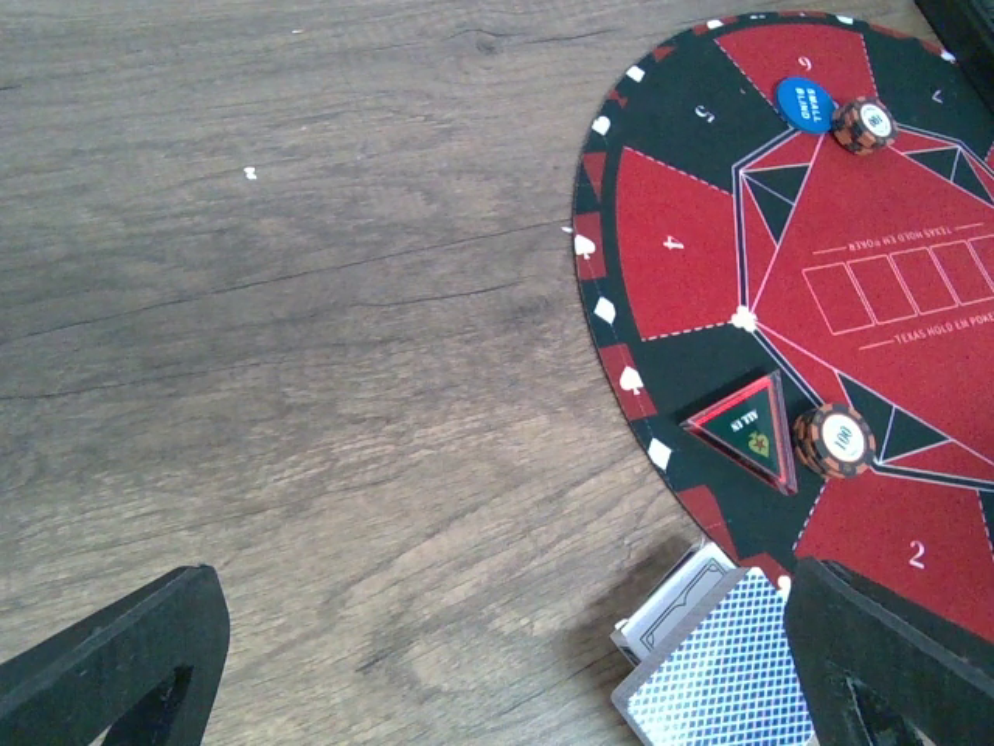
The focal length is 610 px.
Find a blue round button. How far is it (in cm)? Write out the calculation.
Location: (805, 104)
Opposite edges: (776, 99), (833, 111)
Apparent size = √((833 - 776)² + (111 - 99)²) = 58 px
Physical size ≈ 4.4 cm
Distance from the camera = focal length × physical size / apparent size = 610 × 4.4 / 58 = 46.3 cm
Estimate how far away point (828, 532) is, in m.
0.32
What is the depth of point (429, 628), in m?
0.27
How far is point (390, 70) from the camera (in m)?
0.37
